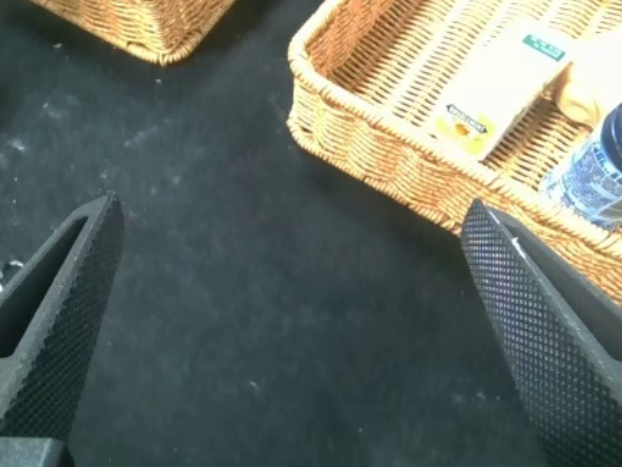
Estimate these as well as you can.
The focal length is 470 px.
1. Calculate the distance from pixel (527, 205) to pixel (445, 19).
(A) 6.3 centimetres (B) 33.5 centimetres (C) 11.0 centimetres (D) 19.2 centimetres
D
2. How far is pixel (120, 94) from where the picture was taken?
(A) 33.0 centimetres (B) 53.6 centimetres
A
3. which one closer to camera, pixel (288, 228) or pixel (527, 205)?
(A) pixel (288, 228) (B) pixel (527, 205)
B
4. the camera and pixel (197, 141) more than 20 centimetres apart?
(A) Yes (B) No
A
